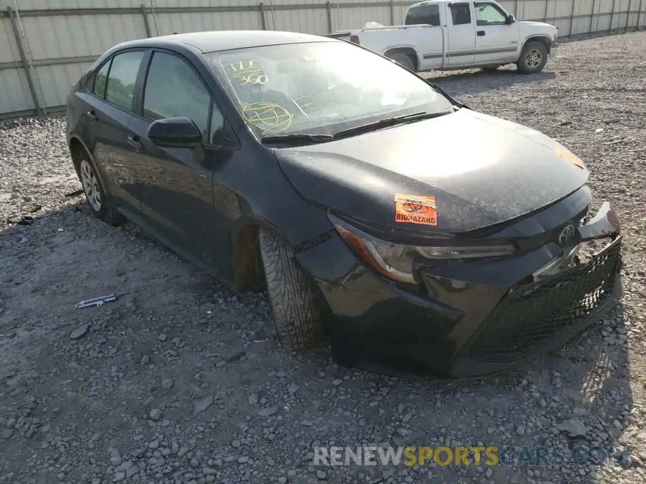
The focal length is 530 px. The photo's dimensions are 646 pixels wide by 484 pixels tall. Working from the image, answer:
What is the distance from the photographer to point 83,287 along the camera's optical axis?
3.74m

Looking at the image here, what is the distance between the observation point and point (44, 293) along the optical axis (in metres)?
3.71

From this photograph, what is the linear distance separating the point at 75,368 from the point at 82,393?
0.79ft

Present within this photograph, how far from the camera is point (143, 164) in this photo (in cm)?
358

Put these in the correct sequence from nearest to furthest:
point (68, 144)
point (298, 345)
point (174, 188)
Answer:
point (298, 345) → point (174, 188) → point (68, 144)

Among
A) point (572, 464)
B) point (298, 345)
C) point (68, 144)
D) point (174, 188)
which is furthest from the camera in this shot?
point (68, 144)

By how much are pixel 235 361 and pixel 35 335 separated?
132 centimetres

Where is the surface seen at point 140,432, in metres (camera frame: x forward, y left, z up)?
(2.41, 0.83, -0.86)

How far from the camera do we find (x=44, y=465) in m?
2.27

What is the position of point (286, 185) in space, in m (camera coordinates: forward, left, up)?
(2.52, 0.17, 0.27)

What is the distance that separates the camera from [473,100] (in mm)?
9867

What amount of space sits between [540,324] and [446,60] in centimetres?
1105

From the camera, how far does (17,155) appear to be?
7.85 metres

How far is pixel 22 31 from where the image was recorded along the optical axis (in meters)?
10.1

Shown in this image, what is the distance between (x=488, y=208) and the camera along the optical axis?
2.26m

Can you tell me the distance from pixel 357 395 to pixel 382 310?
0.54 meters

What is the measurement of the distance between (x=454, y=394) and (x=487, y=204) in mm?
894

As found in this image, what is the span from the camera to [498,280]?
6.99 ft

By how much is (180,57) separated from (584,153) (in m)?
4.56

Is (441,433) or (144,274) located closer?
(441,433)

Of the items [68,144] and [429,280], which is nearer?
[429,280]

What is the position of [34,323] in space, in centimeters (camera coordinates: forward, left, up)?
(333, 180, -51)

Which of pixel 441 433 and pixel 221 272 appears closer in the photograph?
pixel 441 433
